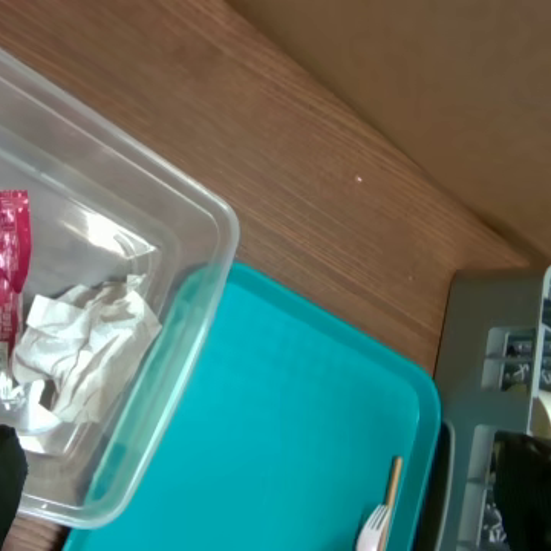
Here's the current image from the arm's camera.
The up/down offset of the wooden stick at column 398, row 459 from the tool axis, in the gripper frame, is 0.292 metres down.
The estimated depth of the wooden stick at column 398, row 459 from the camera is 0.471 metres.
Relative to my fingers, the wooden stick at column 398, row 459 is on my right.
